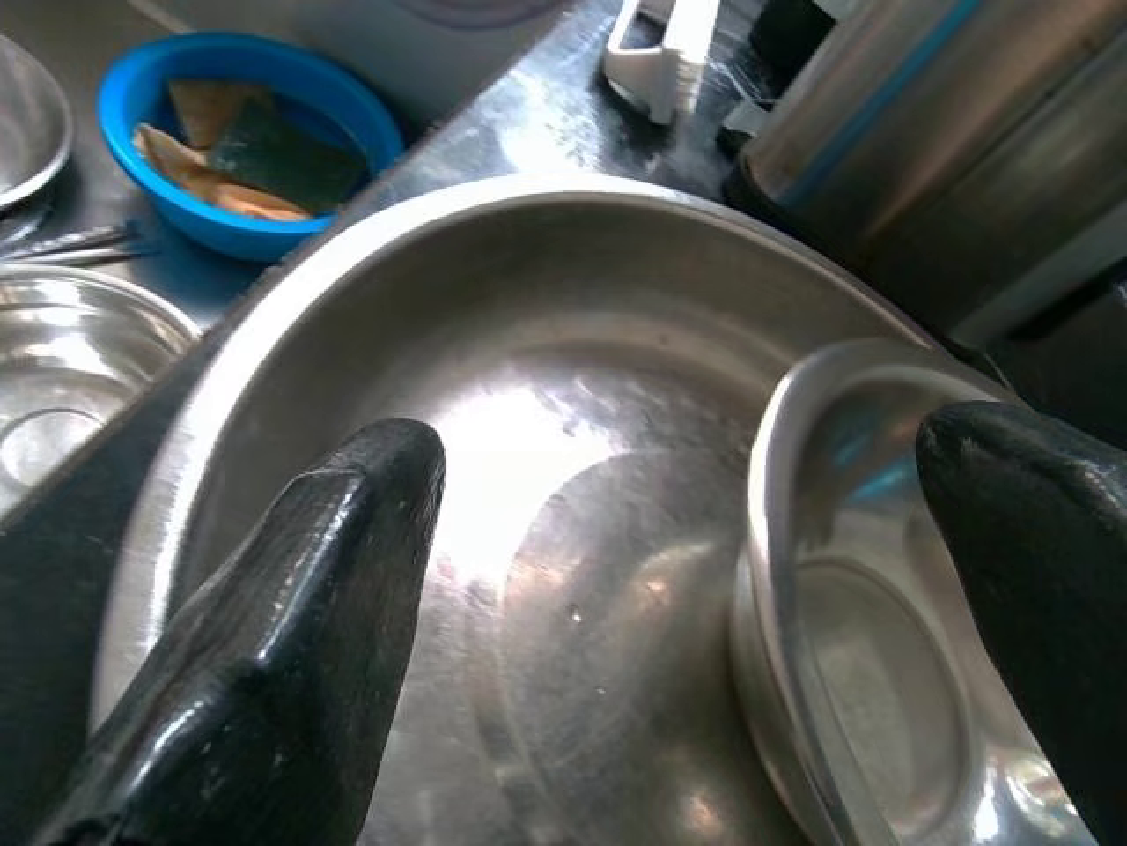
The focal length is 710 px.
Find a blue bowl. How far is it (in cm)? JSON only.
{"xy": [323, 97], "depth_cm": 44.1}
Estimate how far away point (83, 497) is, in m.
0.111
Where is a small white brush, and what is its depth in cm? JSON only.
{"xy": [662, 74], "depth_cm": 24.2}
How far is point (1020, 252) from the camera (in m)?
0.197
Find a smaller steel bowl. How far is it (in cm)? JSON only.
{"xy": [118, 335], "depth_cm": 35.0}
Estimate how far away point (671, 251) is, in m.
0.172
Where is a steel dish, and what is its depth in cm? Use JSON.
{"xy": [592, 333], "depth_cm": 16.8}
